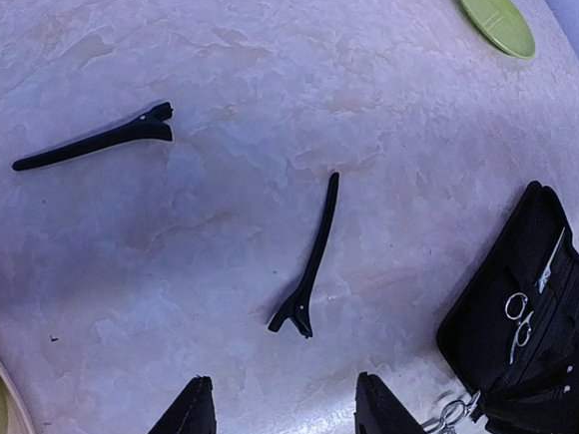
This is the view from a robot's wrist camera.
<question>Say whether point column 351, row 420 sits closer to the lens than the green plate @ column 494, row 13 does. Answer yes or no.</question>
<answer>yes</answer>
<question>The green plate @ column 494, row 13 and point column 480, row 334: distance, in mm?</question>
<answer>~415 mm</answer>
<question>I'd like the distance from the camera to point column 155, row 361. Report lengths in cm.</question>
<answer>~19.1 cm</answer>
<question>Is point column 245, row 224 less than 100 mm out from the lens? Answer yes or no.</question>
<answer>no</answer>
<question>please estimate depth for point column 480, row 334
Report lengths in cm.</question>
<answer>~25.3 cm</answer>
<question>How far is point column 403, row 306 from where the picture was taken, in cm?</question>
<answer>~24.6 cm</answer>
